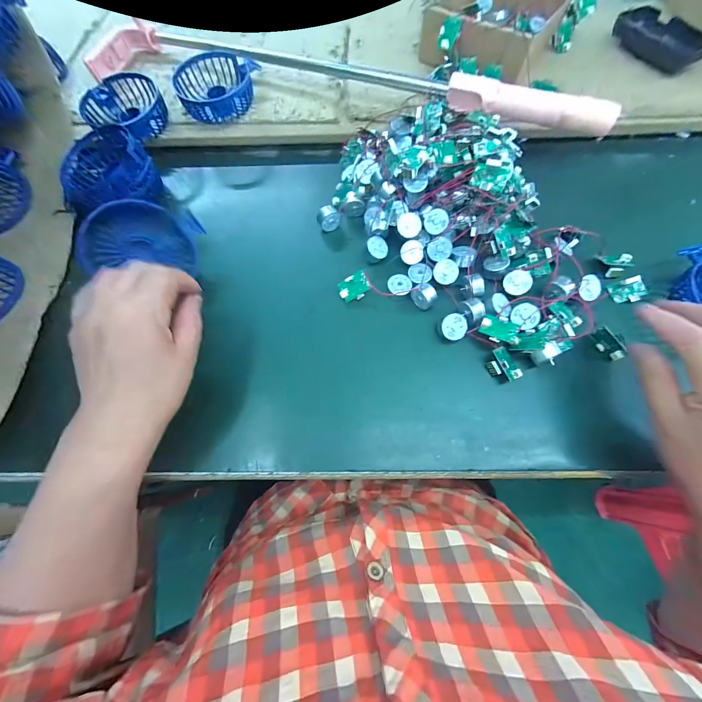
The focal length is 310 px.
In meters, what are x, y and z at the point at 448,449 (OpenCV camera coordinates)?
(0.082, 0.083, 0.262)

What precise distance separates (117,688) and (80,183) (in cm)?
45.9

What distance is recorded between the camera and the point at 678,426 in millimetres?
203

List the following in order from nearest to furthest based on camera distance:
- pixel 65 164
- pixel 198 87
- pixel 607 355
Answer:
pixel 607 355 < pixel 65 164 < pixel 198 87

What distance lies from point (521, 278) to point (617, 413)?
149 mm

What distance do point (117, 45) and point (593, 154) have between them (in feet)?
2.061

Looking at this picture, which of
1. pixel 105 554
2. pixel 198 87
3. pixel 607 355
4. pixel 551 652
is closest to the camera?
pixel 551 652

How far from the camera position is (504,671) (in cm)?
18.0

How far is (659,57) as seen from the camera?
0.374m

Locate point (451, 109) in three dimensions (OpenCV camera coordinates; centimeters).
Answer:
(11.1, -26.7, 34.4)

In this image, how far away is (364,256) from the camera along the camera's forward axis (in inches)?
13.34

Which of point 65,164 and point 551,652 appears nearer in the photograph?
point 551,652

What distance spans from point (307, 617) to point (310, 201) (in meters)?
0.392

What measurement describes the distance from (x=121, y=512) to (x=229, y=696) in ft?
0.420

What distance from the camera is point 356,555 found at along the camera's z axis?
255 mm

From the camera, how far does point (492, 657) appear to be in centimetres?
18.7

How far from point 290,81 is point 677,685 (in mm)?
630

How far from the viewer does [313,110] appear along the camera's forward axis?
384 mm

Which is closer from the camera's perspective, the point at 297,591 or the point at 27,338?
the point at 297,591

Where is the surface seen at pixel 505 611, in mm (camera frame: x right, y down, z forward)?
(103, 173, 207)

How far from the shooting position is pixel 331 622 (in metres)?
0.208

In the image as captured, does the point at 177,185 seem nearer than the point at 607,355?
No

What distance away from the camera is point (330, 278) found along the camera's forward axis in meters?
0.335
